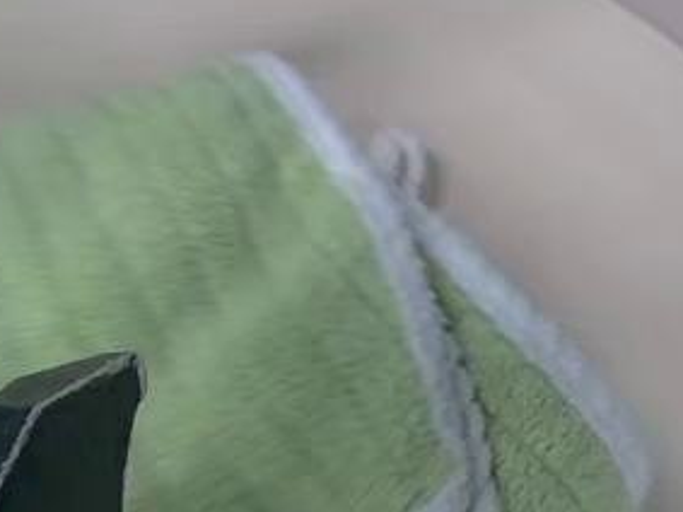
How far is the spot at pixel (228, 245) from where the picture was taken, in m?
0.227
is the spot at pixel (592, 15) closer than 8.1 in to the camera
no
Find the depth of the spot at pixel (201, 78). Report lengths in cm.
26.2
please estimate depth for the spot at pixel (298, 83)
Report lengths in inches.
10.3
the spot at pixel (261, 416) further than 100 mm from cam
yes
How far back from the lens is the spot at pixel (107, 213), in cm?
23.5
